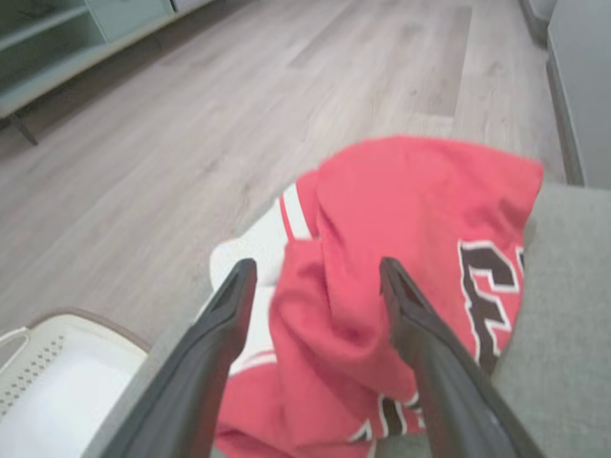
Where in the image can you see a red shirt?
(419, 190)
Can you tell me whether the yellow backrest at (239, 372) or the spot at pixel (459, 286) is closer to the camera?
No yellow backrest in view.
